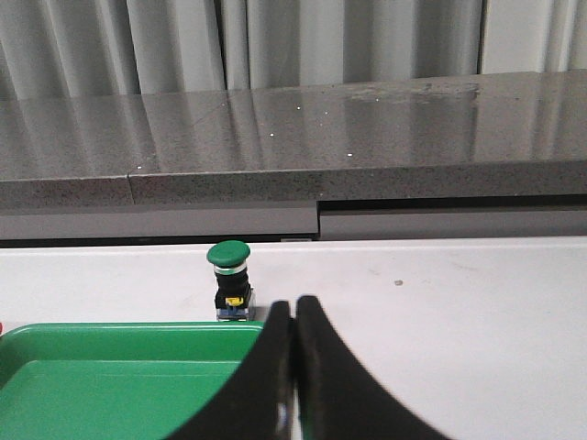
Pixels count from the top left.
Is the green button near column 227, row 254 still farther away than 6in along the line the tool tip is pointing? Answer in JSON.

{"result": true}

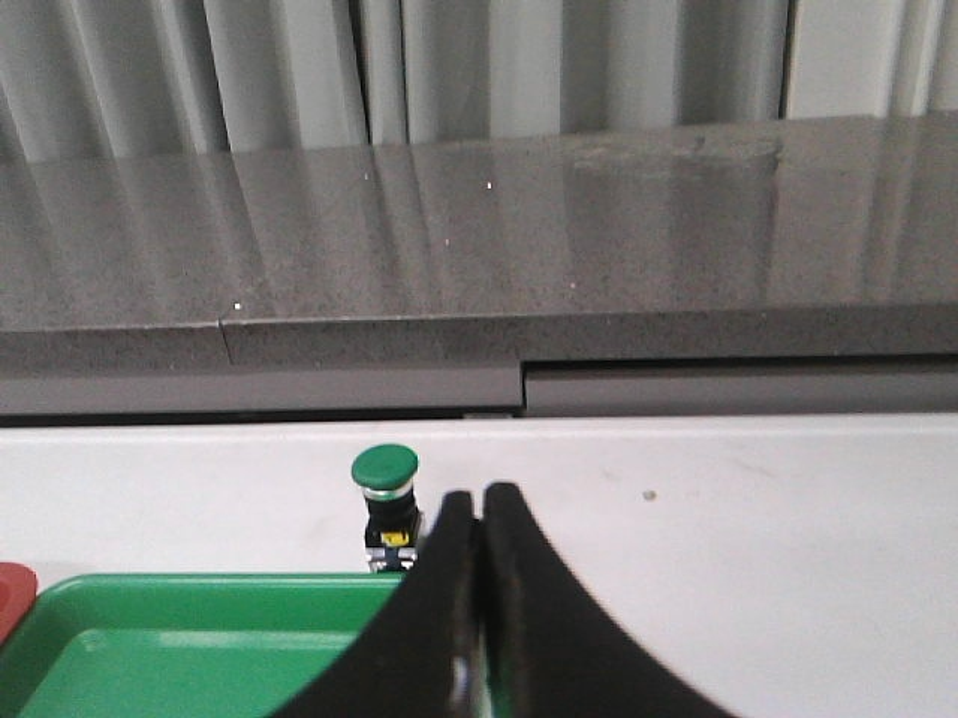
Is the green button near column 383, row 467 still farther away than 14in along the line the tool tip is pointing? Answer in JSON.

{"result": false}

